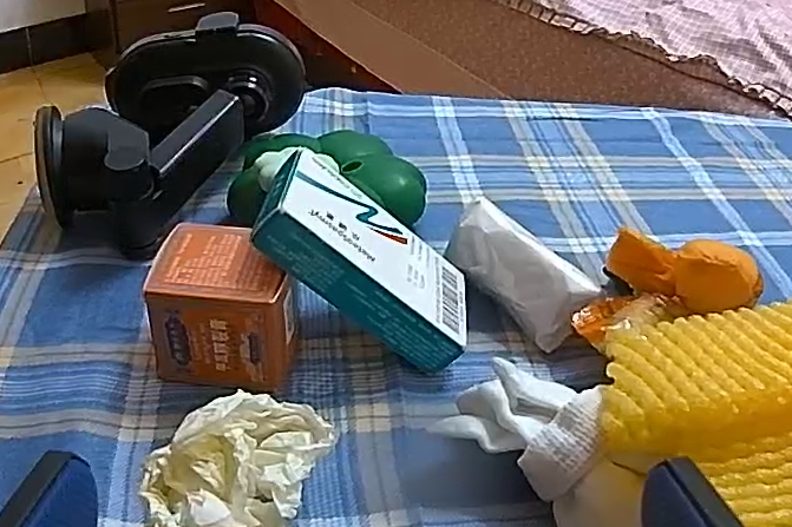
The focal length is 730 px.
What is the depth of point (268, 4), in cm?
180.3
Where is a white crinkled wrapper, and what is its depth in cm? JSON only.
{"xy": [519, 274], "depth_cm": 29.0}
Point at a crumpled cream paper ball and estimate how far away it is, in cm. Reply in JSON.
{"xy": [227, 515], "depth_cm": 17.4}
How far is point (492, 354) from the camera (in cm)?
28.6
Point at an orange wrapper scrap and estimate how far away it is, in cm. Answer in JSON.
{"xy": [685, 274], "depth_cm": 25.6}
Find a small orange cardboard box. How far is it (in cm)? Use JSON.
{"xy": [221, 321], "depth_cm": 24.5}
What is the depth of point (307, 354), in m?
0.282
